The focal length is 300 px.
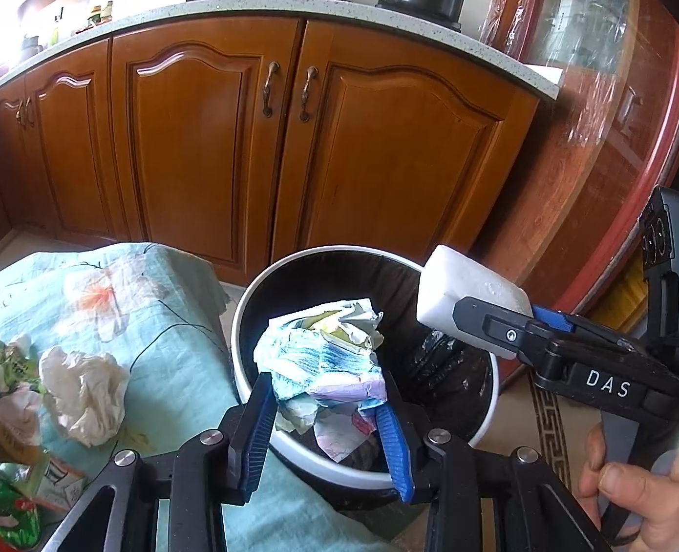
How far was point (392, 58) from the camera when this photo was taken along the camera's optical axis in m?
0.403

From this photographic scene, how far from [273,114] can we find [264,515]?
0.569 m

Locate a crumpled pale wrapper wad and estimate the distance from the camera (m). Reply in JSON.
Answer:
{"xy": [320, 354], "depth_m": 0.101}

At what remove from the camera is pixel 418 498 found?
0.190ft

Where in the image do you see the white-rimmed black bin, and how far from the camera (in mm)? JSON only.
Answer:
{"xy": [451, 392], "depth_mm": 232}

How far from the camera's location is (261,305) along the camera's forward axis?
21.1 centimetres

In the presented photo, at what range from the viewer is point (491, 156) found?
1.604ft

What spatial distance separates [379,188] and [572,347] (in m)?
0.520

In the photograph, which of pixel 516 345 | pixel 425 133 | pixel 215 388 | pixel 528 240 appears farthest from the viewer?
pixel 528 240

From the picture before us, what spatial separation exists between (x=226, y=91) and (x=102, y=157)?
1.323 feet

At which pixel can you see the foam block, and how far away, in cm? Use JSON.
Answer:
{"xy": [461, 286], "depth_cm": 13.8}

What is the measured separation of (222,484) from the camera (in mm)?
57

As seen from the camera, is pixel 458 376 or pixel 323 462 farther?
pixel 458 376

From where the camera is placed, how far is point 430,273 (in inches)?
5.69

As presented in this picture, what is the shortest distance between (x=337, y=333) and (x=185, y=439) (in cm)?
11.3

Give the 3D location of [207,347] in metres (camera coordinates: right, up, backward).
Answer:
(-0.095, -0.051, -0.199)

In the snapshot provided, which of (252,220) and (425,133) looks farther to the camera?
(252,220)

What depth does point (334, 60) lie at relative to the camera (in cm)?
41.8

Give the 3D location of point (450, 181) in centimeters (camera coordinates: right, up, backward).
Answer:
(21.4, 18.5, -53.9)

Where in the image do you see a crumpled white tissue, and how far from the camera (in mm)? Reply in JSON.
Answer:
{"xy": [80, 393], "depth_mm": 107}

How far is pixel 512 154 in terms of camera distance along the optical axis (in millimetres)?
477

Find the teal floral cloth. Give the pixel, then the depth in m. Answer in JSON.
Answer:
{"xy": [164, 310], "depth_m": 0.202}
